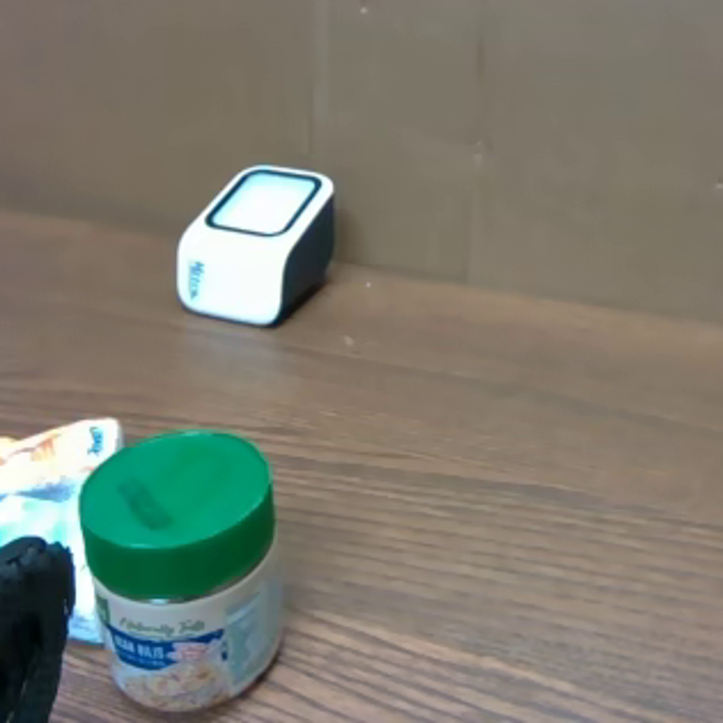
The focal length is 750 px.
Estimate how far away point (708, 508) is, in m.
0.395
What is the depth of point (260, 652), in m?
0.276
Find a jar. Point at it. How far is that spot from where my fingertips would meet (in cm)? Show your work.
Where the fingertips would meet: pixel (453, 580), depth: about 9.5 cm
Jar: pixel (177, 494), depth: about 26.0 cm
Ahead = object depth - fingertip depth = 26.0 - 9.5 = 16.5 cm
Right of the fingertips: about -9.7 cm
Down from the fingertips: about 3.1 cm
Straight-line distance = sqrt(ahead^2 + right^2 + down^2) = sqrt(16.5^2 + (-9.7)^2 + 3.1^2) = 19.4 cm
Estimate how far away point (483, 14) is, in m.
0.565
